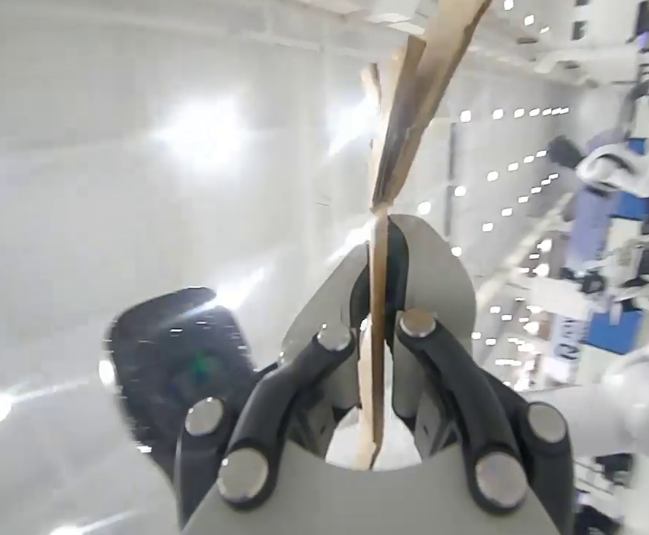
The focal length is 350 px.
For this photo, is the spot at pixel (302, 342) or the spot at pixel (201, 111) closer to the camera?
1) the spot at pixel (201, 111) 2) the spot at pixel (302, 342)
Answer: 2) the spot at pixel (302, 342)
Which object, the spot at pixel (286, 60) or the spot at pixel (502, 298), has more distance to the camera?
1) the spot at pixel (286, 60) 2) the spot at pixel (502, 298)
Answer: 2) the spot at pixel (502, 298)
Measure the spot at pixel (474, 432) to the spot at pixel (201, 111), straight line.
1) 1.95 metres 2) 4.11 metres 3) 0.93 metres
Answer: 2) 4.11 metres
